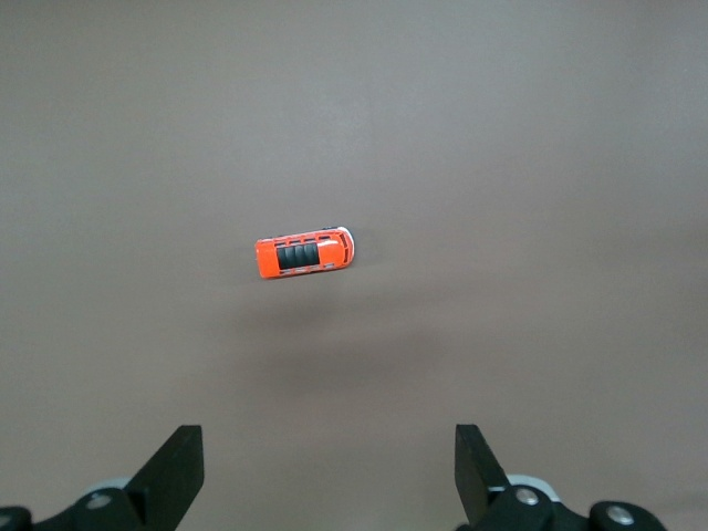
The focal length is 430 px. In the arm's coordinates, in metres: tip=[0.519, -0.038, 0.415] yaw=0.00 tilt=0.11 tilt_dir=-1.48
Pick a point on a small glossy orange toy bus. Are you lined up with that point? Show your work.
Small glossy orange toy bus: at (325, 249)
Where the gripper would land: (346, 260)
Gap right in the picture ≈ -0.024 m
Gap up in the picture ≈ 0.017 m
Picture right, in the arm's axes = (cos(yaw), sin(yaw)) = (cos(0.00), sin(0.00)) = (1.000, 0.000)
Picture up, in the arm's axes = (-sin(yaw), cos(yaw)) = (0.000, 1.000)
Move = gap right × picture right + gap up × picture up = -0.024 × (1.000, 0.000) + 0.017 × (0.000, 1.000) = (-0.024, 0.017) m
Goal = tip + move = (0.519, -0.038) + (-0.024, 0.017) = (0.495, -0.021) m
Length of the move = √((-0.024)² + 0.017²) = 0.029 m
Lined up (within 0.02 m)? 0.029 ≥ 0.02, so no
